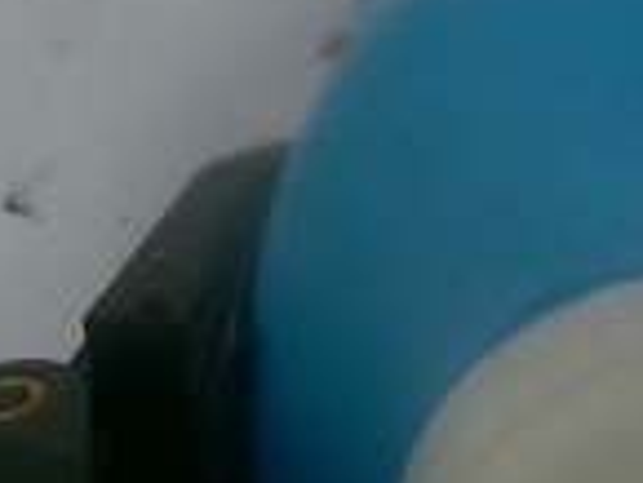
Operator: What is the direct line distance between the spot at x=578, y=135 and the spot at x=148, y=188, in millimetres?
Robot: 173 millimetres
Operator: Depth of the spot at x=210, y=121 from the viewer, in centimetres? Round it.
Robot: 23 centimetres
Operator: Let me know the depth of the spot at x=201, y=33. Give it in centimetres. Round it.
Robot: 23 centimetres
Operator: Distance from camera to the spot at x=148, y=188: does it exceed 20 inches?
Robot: no
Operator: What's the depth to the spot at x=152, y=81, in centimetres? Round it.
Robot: 23 centimetres
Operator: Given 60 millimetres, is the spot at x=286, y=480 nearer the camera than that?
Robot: no
